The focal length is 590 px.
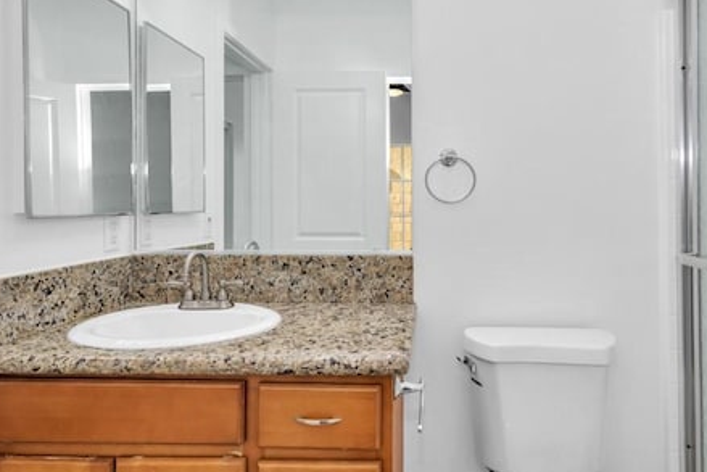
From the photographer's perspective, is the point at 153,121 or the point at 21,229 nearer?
the point at 21,229

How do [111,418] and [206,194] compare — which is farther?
[206,194]

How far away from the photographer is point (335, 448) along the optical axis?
130 cm

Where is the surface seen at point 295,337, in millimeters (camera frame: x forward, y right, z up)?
(1470, -136, -244)

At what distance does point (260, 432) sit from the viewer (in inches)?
51.8

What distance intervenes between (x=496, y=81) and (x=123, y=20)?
118 cm

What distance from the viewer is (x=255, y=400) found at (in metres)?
1.32

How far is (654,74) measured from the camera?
5.70 ft

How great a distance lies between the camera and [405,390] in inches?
56.0

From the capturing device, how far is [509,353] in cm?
162

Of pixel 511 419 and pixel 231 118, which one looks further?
pixel 231 118

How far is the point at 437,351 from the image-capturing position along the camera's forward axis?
1882mm

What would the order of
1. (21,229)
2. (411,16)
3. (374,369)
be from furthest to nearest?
1. (411,16)
2. (21,229)
3. (374,369)

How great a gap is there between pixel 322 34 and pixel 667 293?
4.45 feet

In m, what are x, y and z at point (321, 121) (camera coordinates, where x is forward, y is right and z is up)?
(1.91, -0.10, 0.37)

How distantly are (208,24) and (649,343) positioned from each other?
174 cm

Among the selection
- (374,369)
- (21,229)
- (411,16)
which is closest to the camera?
(374,369)

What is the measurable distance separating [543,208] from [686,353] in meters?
0.61

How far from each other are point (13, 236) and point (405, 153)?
1072 mm

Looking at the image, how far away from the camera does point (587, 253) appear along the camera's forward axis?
1798 mm

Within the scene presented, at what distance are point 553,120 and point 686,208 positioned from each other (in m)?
0.48

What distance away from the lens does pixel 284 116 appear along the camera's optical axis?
1930 millimetres

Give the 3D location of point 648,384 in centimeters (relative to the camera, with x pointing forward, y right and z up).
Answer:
(179, 92, -46)
